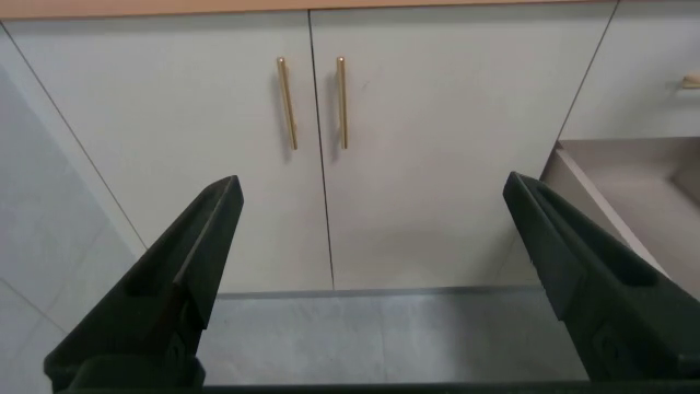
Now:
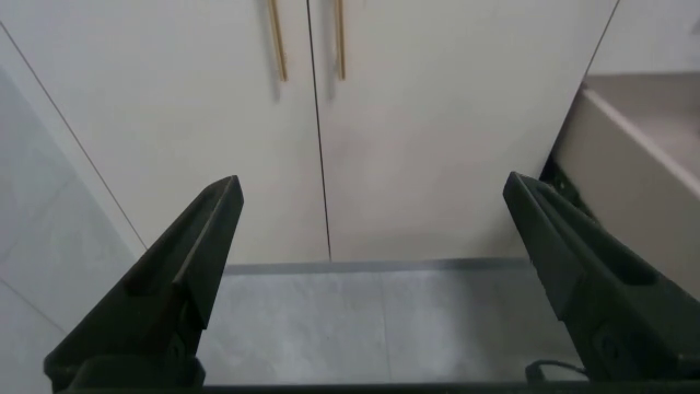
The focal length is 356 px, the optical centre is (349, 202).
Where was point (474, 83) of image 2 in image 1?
[460, 146]
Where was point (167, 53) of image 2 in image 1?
[193, 125]
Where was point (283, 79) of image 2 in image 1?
[293, 145]
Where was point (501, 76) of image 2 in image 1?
[484, 140]
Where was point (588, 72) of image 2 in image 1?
[562, 137]
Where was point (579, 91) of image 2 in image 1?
[554, 146]
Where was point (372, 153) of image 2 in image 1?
[371, 202]
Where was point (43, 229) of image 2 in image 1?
[81, 272]
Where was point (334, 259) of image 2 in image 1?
[336, 286]
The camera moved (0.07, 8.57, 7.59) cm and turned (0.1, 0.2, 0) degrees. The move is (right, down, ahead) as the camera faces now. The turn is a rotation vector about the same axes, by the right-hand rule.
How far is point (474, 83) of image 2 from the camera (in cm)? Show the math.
Match in image 1: (460, 146)
Lens distortion: small
Corrected for the turn = (460, 146) rotated by (-0.1, -0.2, 0) degrees = (459, 147)
Disparity in y = 147 − 83 = 64 px
Pixels from centre = 147 − 202 = -55 px
Depth = (focal length × move down − pixels from centre × move ahead) ÷ disparity = (356 × 8.57 − (-55) × 7.59) ÷ 64 = (3050.92 − (-417.45)) ÷ 64 = 3468.37 ÷ 64 = 54.2 cm
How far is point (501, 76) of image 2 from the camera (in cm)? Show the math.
Match in image 1: (484, 140)
Lens distortion: small
Corrected for the turn = (484, 140) rotated by (-0.1, -0.2, 0) degrees = (483, 141)
Disparity in y = 141 − 76 = 65 px
Pixels from centre = 141 − 202 = -61 px
Depth = (focal length × move down − pixels from centre × move ahead) ÷ disparity = (356 × 8.57 − (-61) × 7.59) ÷ 65 = (3050.92 − (-462.99)) ÷ 65 = 3513.91 ÷ 65 = 54.1 cm
